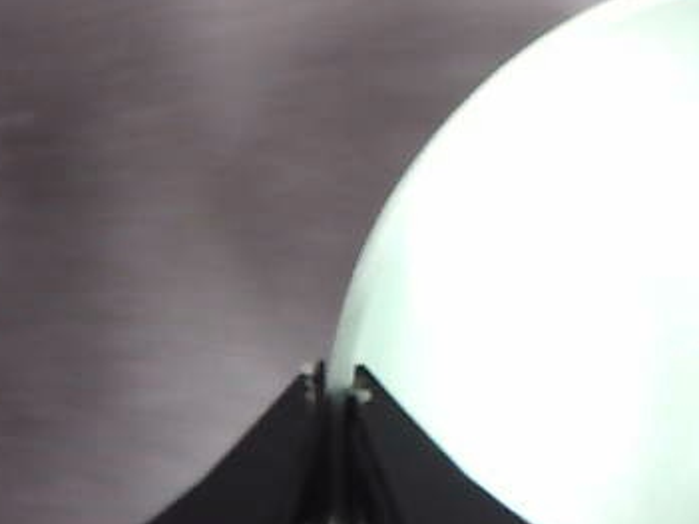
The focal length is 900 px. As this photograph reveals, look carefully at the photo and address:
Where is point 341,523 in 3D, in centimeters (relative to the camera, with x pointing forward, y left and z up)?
(11.9, 0.1, -3.4)

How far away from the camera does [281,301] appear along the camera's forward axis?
0.922 ft

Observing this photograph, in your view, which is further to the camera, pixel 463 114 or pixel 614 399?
pixel 614 399

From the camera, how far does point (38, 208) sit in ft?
0.891

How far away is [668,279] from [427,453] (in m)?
0.079

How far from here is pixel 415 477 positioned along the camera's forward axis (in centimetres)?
9.7

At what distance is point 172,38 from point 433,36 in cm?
8.9

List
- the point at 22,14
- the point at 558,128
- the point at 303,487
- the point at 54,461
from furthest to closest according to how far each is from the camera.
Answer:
the point at 22,14, the point at 54,461, the point at 558,128, the point at 303,487

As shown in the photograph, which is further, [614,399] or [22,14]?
[22,14]

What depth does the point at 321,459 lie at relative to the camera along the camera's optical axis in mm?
116

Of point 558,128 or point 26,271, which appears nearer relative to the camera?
point 558,128

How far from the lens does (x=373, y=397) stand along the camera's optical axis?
119mm

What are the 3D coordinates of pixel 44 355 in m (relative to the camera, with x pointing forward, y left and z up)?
(0.264, 0.089, -0.027)

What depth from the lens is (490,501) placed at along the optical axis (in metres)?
0.093

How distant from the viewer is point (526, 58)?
0.425 feet

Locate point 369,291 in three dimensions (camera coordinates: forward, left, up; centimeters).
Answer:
(12.0, -0.3, -0.4)

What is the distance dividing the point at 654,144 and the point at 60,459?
0.616ft

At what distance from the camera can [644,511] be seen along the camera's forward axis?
0.163 meters

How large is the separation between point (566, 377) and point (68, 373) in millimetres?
158

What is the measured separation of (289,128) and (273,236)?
3.6 centimetres

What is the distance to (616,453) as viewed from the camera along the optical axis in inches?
6.48

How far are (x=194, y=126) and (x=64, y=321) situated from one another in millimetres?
72

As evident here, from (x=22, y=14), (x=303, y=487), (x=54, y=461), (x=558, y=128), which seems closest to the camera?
(x=303, y=487)
